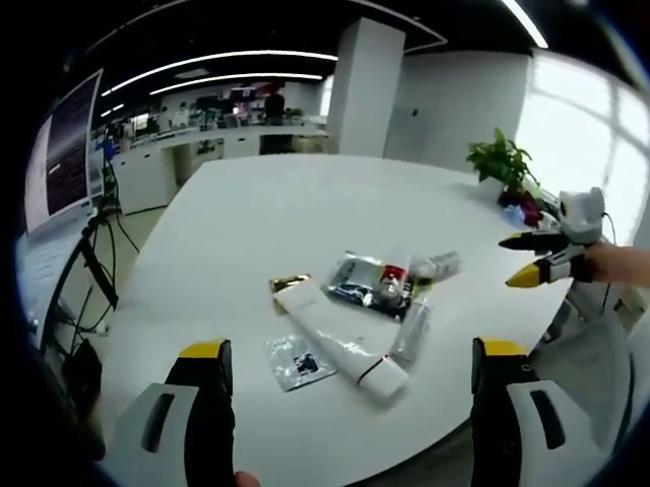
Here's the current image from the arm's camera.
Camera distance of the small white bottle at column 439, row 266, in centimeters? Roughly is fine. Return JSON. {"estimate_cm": 35}
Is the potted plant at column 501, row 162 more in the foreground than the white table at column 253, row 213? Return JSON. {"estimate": false}
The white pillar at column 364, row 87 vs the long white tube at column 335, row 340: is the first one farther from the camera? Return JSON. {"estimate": true}
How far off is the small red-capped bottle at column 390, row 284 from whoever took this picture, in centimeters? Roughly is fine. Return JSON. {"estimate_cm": 28}
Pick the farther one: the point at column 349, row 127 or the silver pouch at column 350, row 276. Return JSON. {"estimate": "point at column 349, row 127"}
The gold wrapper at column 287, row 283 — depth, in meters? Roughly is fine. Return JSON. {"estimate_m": 0.30}
